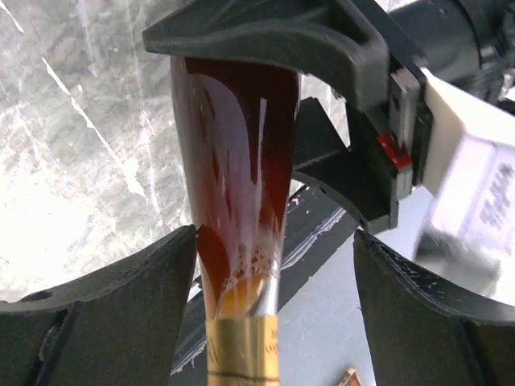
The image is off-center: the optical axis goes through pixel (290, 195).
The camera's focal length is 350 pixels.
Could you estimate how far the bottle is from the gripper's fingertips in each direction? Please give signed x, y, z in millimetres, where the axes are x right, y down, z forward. (-18, -60, 2)
